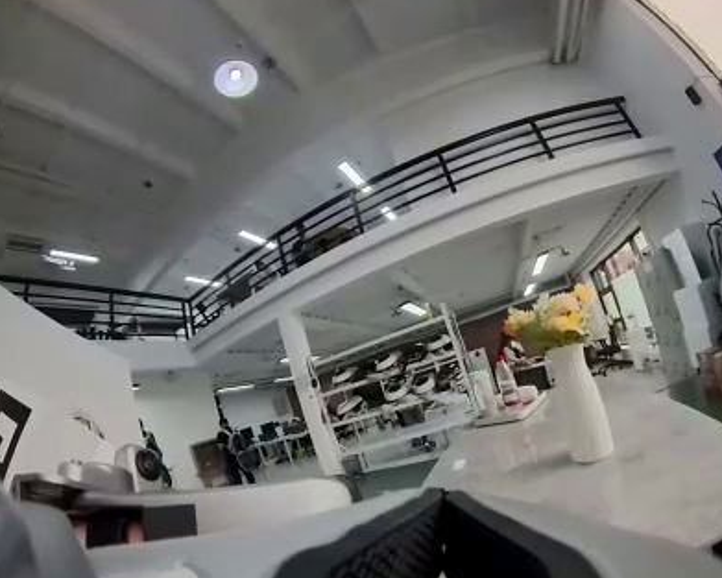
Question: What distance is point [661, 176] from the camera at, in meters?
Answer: About 2.157 m from the camera.

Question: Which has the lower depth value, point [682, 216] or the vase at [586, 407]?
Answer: The vase at [586, 407] sits closer.

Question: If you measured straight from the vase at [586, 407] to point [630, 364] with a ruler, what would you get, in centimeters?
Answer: approx 666.4 cm

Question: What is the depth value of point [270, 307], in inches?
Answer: About 168.1 in.

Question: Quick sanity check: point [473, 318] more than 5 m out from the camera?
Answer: Yes.

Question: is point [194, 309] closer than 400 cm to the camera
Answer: No.

